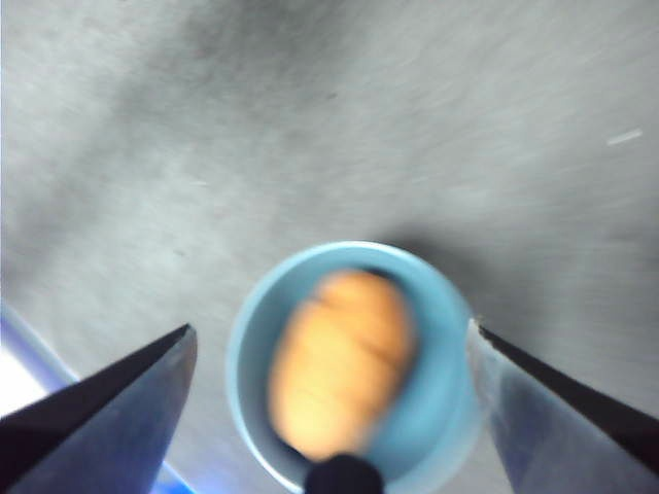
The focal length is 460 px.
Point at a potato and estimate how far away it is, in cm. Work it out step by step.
Pixel: (340, 360)
Edge pixels: (291, 447), (387, 279)
Size in pixels = sqrt((387 - 291)^2 + (447 - 279)^2) = 193 px
Physical size: about 9.2 cm
Depth = focal length * physical size / size in pixels = 460 * 9.2 / 193 = 21.9 cm
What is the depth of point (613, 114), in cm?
25.2
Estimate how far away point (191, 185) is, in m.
0.333
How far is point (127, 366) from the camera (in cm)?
8.3
